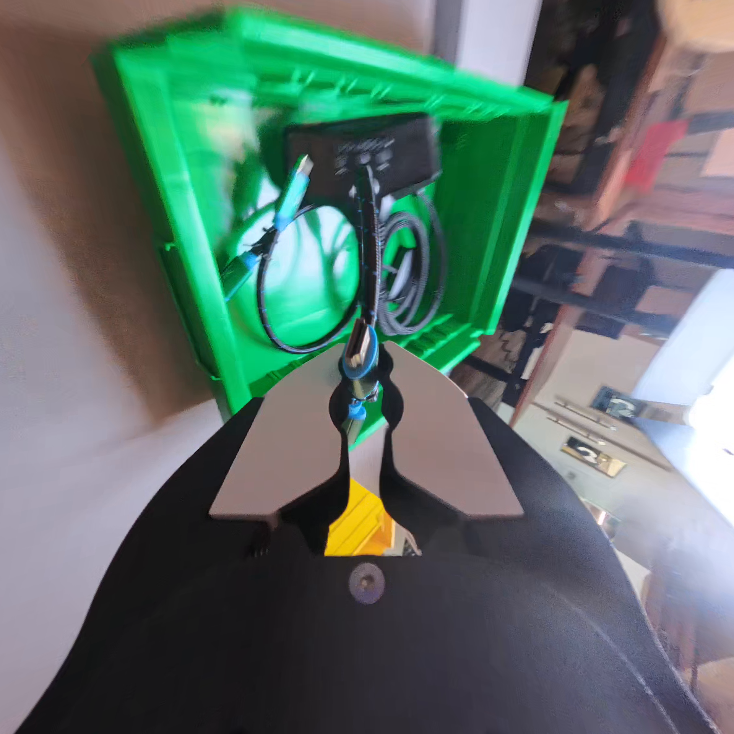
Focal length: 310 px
Out of the point at (632, 154) and the point at (97, 567), which one is the farther away?
[A] the point at (97, 567)
[B] the point at (632, 154)
B
How far away does the point at (242, 58) sit from the point where this was shot?
[A] 18.0 cm
[B] 10.1 cm
B
How much distance lies between the point at (291, 163) and the point at (257, 220), point to point?
[A] 8.5 cm
[B] 4.2 cm
[C] 1.0 cm
[D] 2.1 cm
B
Tell me the distance between the camera and the point at (257, 220).
[A] 20.8 cm
[B] 45.3 cm
[C] 98.8 cm
A
Camera distance of the point at (291, 163)?
[A] 44.5 cm
[B] 19.2 cm
[C] 29.2 cm
B
Given the point at (598, 125) and the point at (347, 189), return the one farther from the camera.
[A] the point at (347, 189)
[B] the point at (598, 125)
B
